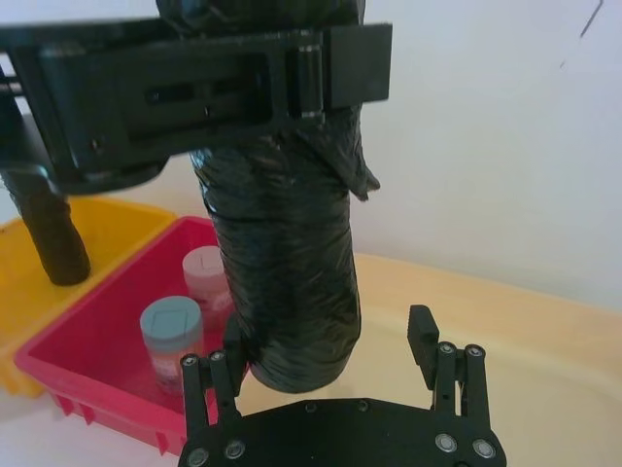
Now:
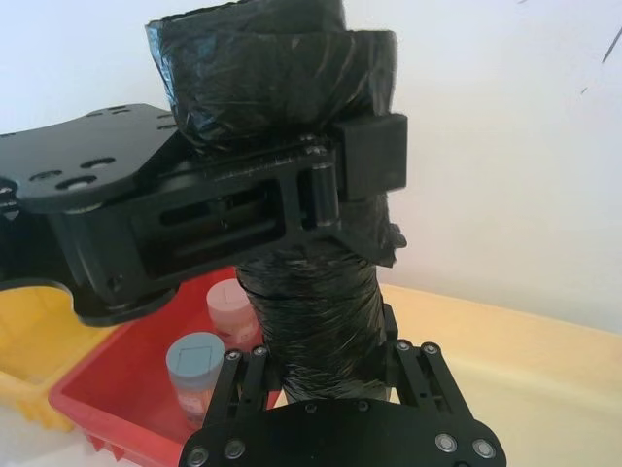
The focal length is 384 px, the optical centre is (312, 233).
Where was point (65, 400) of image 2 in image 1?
[33, 362]
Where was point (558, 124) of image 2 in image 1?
[536, 97]
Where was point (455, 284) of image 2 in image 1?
[430, 256]
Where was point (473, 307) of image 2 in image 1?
[447, 277]
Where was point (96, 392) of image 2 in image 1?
[66, 356]
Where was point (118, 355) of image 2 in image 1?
[89, 319]
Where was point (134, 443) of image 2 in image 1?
[107, 402]
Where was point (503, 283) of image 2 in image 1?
[476, 256]
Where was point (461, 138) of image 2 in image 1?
[442, 109]
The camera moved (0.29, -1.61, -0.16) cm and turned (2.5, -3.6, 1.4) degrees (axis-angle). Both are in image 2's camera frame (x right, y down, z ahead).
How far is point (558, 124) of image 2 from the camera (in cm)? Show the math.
Same point in image 1: (536, 97)
Lens distortion: small
With the camera's turn undone = (536, 97) rotated by (-2.5, 3.6, -1.4) degrees = (563, 105)
Shift in y = 105 - 124 = -19 px
Pixels from centre = 105 - 233 = -128 px
Depth = (focal length * move down - pixels from centre * move ahead) / shift = (384 * (-1.61) - (-128) * (-0.16)) / (-19) = (-618.24 - 20.48) / (-19) = -638.72 / (-19) = 33.6 cm
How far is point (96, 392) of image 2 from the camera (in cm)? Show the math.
Same point in image 1: (66, 356)
Lens distortion: small
With the camera's turn undone = (66, 356) rotated by (-2.5, 3.6, -1.4) degrees = (99, 375)
Shift in y = 375 - 392 = -17 px
Pixels from centre = 375 - 233 = 142 px
Depth = (focal length * move down - pixels from centre * move ahead) / shift = (384 * (-1.61) - 142 * (-0.16)) / (-17) = (-618.24 - (-22.72)) / (-17) = -595.52 / (-17) = 35.0 cm
